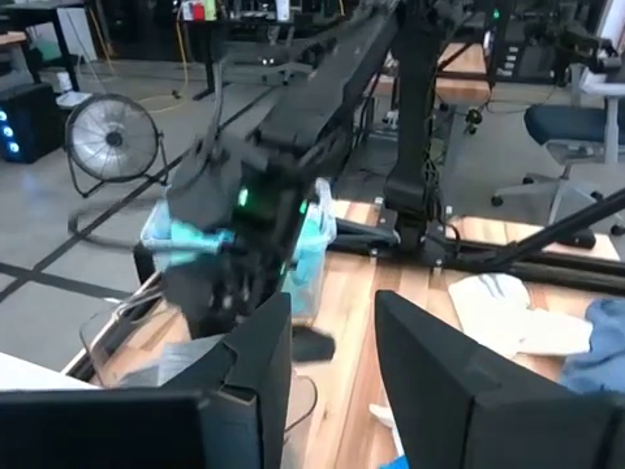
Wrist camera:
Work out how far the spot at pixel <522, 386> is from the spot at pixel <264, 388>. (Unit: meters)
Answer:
~0.037 meters.
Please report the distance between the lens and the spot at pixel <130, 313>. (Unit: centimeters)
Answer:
~60.0 centimeters.
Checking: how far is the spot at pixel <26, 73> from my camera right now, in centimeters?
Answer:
~317.5 centimeters.
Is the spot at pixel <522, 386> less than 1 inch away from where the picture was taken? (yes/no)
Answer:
No.
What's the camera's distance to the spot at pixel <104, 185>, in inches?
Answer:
~106.5 inches.
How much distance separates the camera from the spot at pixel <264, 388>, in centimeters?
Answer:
~6.3 centimeters.
